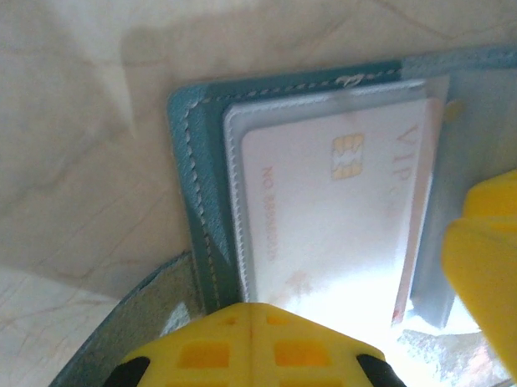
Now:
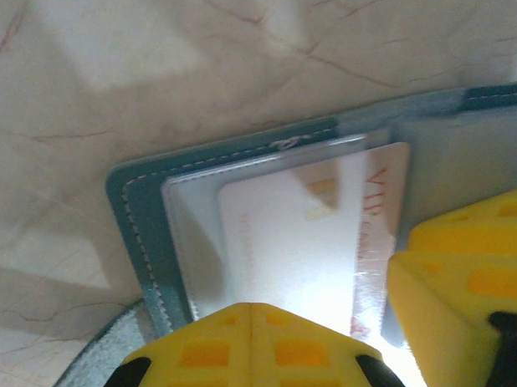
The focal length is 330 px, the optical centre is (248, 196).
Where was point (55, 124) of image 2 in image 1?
[108, 47]
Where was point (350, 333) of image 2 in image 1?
[391, 311]
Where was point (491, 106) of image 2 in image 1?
out of view
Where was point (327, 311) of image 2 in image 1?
[370, 283]
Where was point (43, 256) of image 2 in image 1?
[83, 201]
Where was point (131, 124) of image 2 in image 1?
[186, 56]
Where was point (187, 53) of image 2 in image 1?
out of view
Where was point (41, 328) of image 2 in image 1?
[74, 286]
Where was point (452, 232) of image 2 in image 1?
[510, 191]
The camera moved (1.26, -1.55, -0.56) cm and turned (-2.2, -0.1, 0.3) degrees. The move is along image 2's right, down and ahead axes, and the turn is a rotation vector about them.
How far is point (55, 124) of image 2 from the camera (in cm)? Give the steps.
Same point in image 1: (108, 47)
Lens distortion: small
With the camera's turn undone = (108, 47) rotated by (2.2, 0.1, -0.3) degrees = (105, 32)
Disparity in y = 32 − 124 = -92 px
Pixels from centre = 32 − 196 = -164 px
Depth = (focal length × move down − pixels from centre × move ahead) / disparity = (330 × (-1.55) − (-164) × (-0.56)) / (-92) = (-511.5 − 91.84) / (-92) = -603.34 / (-92) = 6.6 cm
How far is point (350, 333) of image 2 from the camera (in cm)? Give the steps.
Same point in image 1: (391, 311)
Lens distortion: small
With the camera's turn undone = (391, 311) rotated by (2.2, 0.1, -0.3) degrees = (390, 296)
Disparity in x = 390 − 350 = 40 px
Pixels from centre = 390 − 248 = 142 px
Depth = (focal length × move right − pixels from centre × move ahead) / disparity = (330 × 1.26 − 142 × (-0.56)) / 40 = (415.8 − (-79.52)) / 40 = 495.32 / 40 = 12.4 cm
